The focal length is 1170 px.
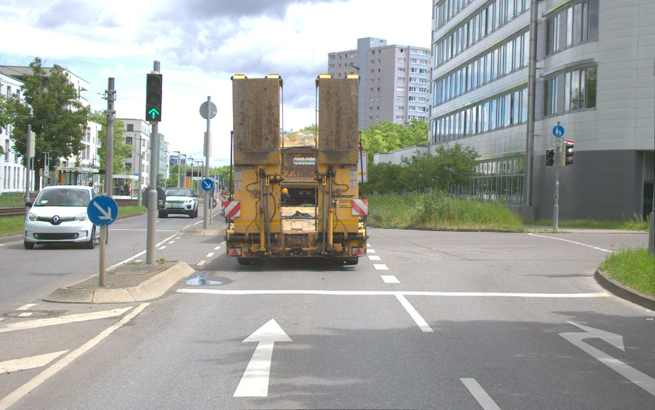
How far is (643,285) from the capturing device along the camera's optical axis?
1632cm

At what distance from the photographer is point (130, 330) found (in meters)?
12.4

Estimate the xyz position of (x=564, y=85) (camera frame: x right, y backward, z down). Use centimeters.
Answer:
(1268, -6199, -605)

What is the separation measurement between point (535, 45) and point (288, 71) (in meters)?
50.6

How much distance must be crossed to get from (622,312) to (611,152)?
4179cm

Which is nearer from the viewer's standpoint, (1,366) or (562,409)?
(562,409)

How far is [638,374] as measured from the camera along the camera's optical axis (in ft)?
32.1

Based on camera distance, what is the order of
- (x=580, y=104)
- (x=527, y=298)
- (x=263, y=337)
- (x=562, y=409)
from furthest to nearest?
(x=580, y=104) > (x=527, y=298) > (x=263, y=337) > (x=562, y=409)

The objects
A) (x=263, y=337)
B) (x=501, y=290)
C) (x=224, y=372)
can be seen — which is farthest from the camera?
(x=501, y=290)

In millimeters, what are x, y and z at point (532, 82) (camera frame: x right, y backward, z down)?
(12022, -67748, -6801)

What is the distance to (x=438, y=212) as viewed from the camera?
147ft

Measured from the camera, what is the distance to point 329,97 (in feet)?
66.5

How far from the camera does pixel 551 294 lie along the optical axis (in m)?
17.1

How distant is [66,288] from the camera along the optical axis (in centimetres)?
1749

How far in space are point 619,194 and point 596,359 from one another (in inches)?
1790

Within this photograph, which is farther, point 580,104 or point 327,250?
point 580,104

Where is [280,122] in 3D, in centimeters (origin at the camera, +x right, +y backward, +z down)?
(-77, -2022, -135)

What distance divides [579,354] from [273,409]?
4.00 meters

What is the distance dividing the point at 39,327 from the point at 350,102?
29.5ft

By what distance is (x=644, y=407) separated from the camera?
8365mm

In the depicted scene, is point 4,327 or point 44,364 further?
point 4,327

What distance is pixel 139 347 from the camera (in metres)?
11.1

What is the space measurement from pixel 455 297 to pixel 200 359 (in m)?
6.73
